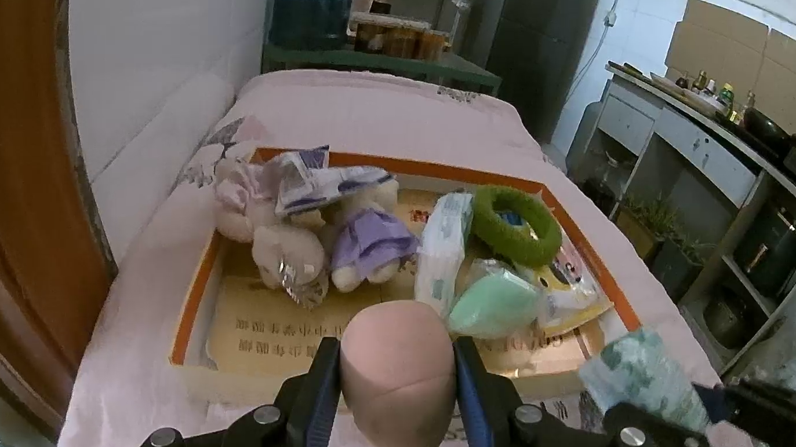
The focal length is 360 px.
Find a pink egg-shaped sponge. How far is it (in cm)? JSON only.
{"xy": [398, 383], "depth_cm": 9.5}
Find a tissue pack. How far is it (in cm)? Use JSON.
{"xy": [444, 250], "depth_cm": 19.3}
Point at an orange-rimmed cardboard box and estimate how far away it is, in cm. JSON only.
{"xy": [195, 314], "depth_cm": 16.7}
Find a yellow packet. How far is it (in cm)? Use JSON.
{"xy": [571, 290], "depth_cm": 24.9}
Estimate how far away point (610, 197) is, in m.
1.44
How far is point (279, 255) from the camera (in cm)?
19.0
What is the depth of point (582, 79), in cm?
202.2
